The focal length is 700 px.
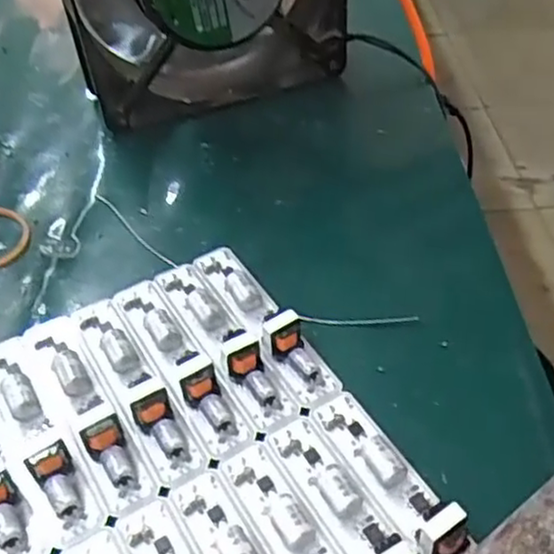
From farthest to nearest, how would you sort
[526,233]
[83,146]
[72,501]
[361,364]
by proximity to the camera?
[526,233]
[83,146]
[361,364]
[72,501]

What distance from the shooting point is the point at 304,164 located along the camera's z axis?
0.301 m

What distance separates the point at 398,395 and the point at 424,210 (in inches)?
3.57

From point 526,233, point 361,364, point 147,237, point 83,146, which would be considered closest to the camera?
point 361,364

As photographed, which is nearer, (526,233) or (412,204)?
(412,204)

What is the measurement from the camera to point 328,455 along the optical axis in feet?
0.640

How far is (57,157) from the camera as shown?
1.023 ft

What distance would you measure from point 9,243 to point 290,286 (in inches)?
4.34

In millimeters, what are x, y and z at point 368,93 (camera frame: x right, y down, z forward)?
(46, -91, 342)

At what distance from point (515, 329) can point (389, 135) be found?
0.122m

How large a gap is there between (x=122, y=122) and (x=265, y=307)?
0.436 ft

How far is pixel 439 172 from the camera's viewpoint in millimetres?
284

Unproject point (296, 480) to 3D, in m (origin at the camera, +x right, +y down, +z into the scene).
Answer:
(0.005, 0.056, 0.192)

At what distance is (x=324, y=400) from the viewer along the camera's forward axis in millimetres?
209

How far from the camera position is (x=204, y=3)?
298 millimetres

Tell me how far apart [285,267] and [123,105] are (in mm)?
120

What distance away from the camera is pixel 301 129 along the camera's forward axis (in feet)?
1.049

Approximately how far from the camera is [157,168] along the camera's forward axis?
0.993ft

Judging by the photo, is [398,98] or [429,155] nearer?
[429,155]

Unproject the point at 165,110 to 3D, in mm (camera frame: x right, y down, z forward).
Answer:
(-51, -77, 324)

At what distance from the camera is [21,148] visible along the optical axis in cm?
32.0

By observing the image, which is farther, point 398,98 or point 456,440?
point 398,98

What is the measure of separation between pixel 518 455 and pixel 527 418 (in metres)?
0.014
